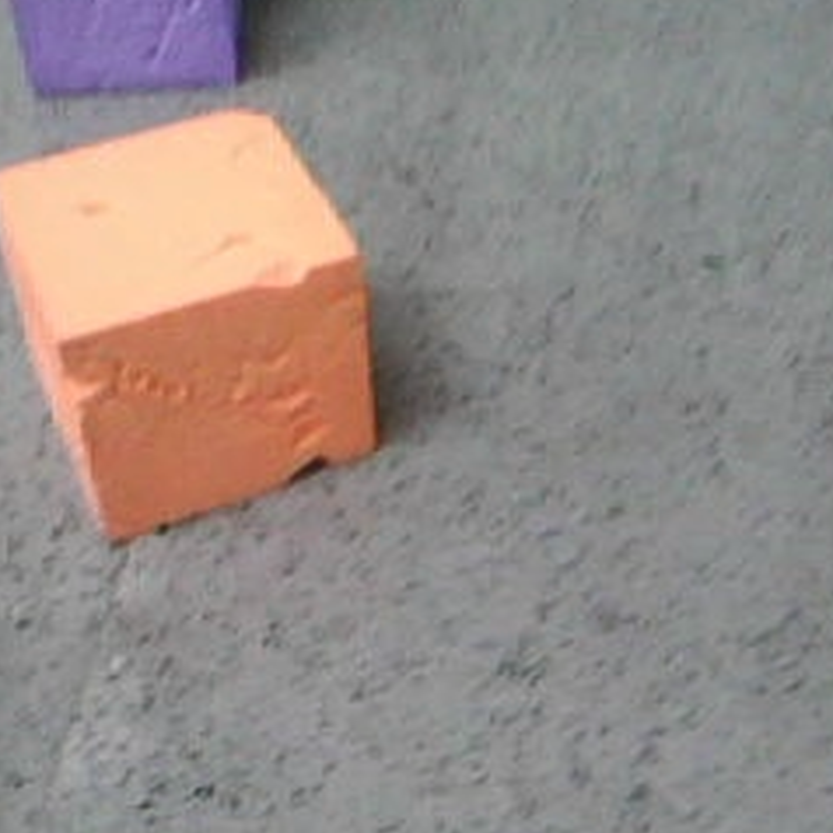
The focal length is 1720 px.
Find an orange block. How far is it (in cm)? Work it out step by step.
Pixel: (180, 260)
Endpoints: (140, 133), (256, 493)
Span in pixels = sqrt((256 - 140)**2 + (493 - 133)**2) = 378 px
True span ~ 8.1 cm
Distance = focal length * true span / span in pixels = 1720 * 8.1 / 378 = 36.9 cm
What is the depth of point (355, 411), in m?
0.371
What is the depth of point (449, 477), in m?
0.376
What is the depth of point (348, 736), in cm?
32.7
